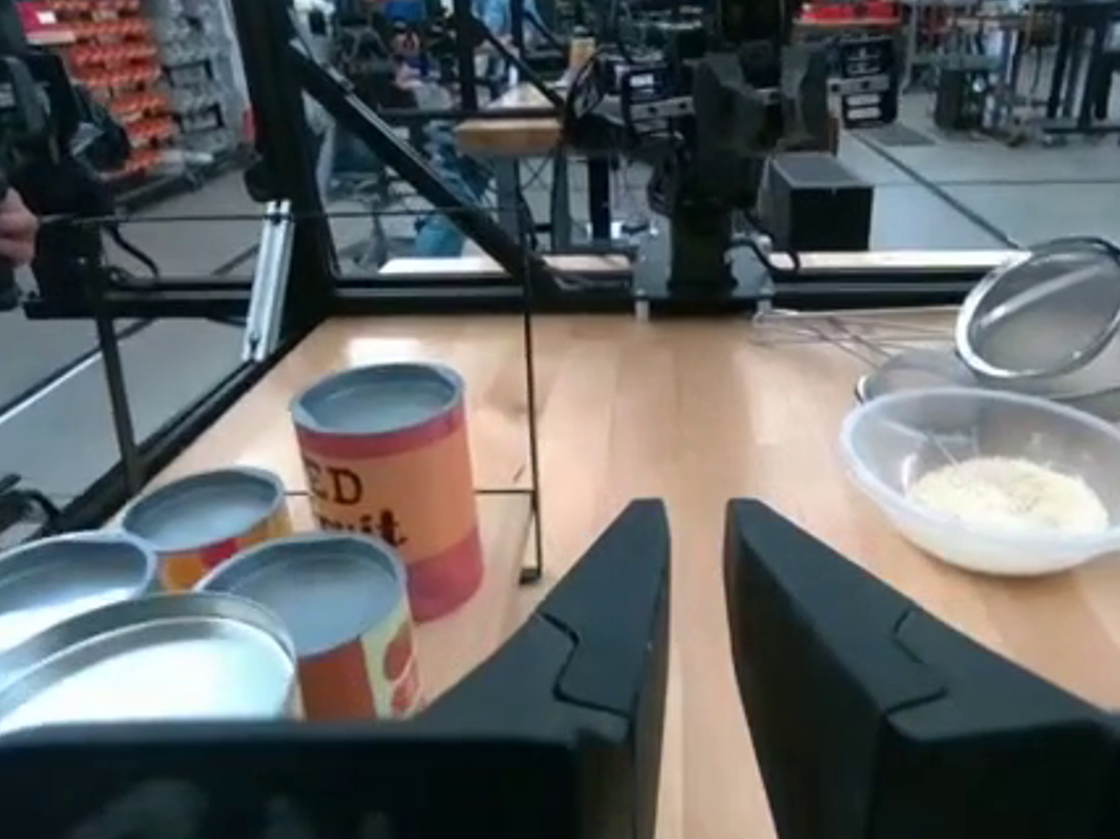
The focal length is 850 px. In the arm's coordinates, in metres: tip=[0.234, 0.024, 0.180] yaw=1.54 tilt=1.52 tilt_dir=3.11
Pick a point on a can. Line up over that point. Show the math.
Can: at (376, 415)
Going straight down, the gripper lands: below the image
Error right in the image ≈ -0.108 m
Error up in the image ≈ 0.200 m
Image right, in the arm's axes = (cos(yaw), sin(yaw)) = (cos(1.54), sin(1.54)) = (0.031, 1.000)
Image up, in the arm's axes = (-sin(yaw), cos(yaw)) = (-1.000, 0.031)
Move = error right × image right + error up × image up = -0.108 × (0.031, 1.000) + 0.200 × (-1.000, 0.031) = (-0.203, -0.102) m
Goal = tip + move = (0.234, 0.024) + (-0.203, -0.102) = (0.031, -0.078) m
Distance to move = √((-0.203)² + (-0.102)²) = 0.227 m
Already lined up (within 0.02 m)? 0.227 ≥ 0.02, so no
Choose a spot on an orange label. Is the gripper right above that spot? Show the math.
Orange label: at (400, 496)
Going straight down, the gripper lands: below the image
Error right in the image ≈ -0.094 m
Error up in the image ≈ 0.170 m
Image right, in the arm's axes = (cos(yaw), sin(yaw)) = (cos(1.54), sin(1.54)) = (0.031, 1.000)
Image up, in the arm's axes = (-sin(yaw), cos(yaw)) = (-1.000, 0.031)
Move = error right × image right + error up × image up = -0.094 × (0.031, 1.000) + 0.170 × (-1.000, 0.031) = (-0.173, -0.089) m
Goal = tip + move = (0.234, 0.024) + (-0.173, -0.089) = (0.061, -0.065) m
Distance to move = √((-0.173)² + (-0.089)²) = 0.195 m
Lined up (within 0.02 m)? 0.195 ≥ 0.02, so no
